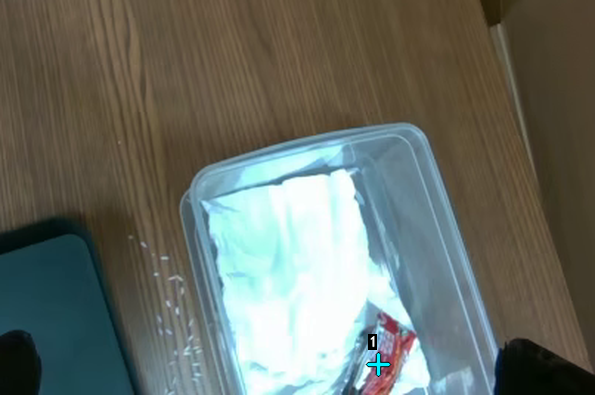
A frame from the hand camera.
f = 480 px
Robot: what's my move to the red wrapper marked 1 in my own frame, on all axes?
Right 84 millimeters; down 212 millimeters; forward 203 millimeters.
